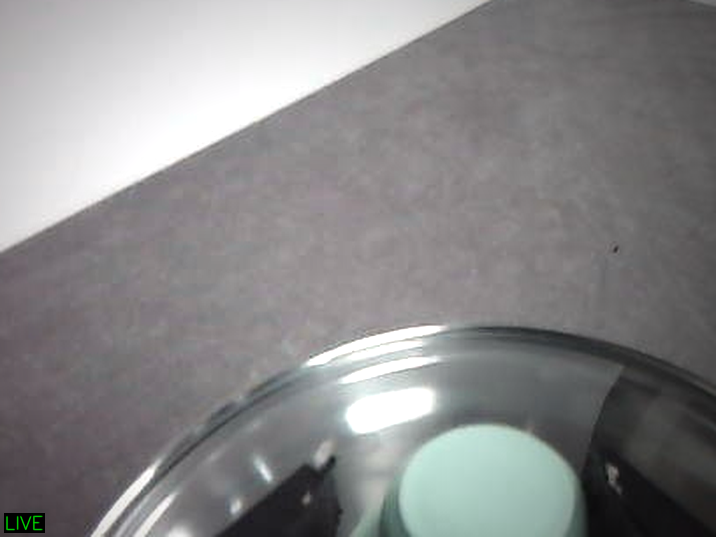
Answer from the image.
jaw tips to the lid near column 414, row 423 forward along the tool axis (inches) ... 2.7
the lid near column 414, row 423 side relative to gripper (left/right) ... left
